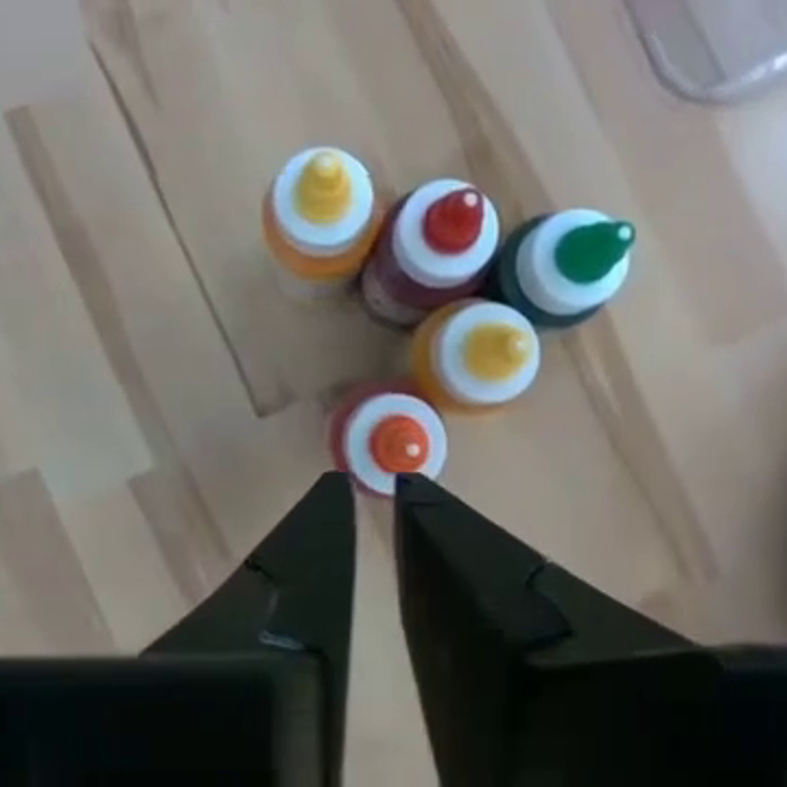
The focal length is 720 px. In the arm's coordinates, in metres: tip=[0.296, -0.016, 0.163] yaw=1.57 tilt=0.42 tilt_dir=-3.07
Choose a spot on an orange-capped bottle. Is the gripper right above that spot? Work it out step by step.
Orange-capped bottle: pixel (396, 444)
Going straight down, the gripper lands at: (359, 464)
Error right in the image ≈ 0.008 m
Error up in the image ≈ 0.009 m
Image right, in the arm's axes = (cos(yaw), sin(yaw)) = (cos(1.57), sin(1.57)) = (0.001, 1.000)
Image up, in the arm's axes = (-sin(yaw), cos(yaw)) = (-1.000, 0.001)
Move = error right · image right + error up · image up = 0.008 · (0.001, 1.000) + 0.009 · (-1.000, 0.001) = (-0.009, 0.008) m
Goal = tip + move = (0.296, -0.016) + (-0.009, 0.008) = (0.287, -0.008) m
Length of the move = √((-0.009)² + 0.008²) = 0.012 m
Lined up (within 0.02 m)? 0.012 < 0.02, so yes
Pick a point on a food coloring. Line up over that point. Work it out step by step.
Food coloring: pixel (442, 285)
Going straight down, the gripper lands at: (359, 464)
Error right in the image ≈ 0.022 m
Error up in the image ≈ 0.053 m
Image right, in the arm's axes = (cos(yaw), sin(yaw)) = (cos(1.57), sin(1.57)) = (0.001, 1.000)
Image up, in the arm's axes = (-sin(yaw), cos(yaw)) = (-1.000, 0.001)
Move = error right · image right + error up · image up = 0.022 · (0.001, 1.000) + 0.053 · (-1.000, 0.001) = (-0.053, 0.022) m
Goal = tip + move = (0.296, -0.016) + (-0.053, 0.022) = (0.243, 0.006) m
Length of the move = √((-0.053)² + 0.022²) = 0.057 m
Lined up before the move (within 0.02 m)? 0.057 ≥ 0.02, so no
